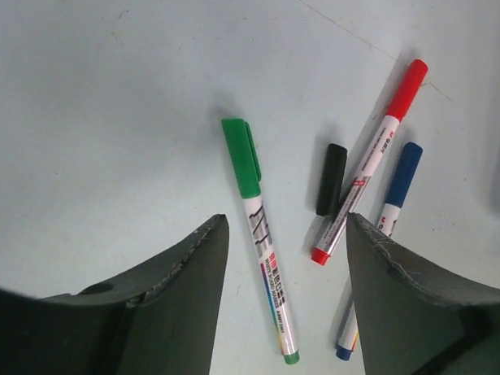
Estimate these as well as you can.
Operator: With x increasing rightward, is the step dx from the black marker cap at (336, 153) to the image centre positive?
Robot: No
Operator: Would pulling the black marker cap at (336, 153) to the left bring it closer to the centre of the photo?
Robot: Yes
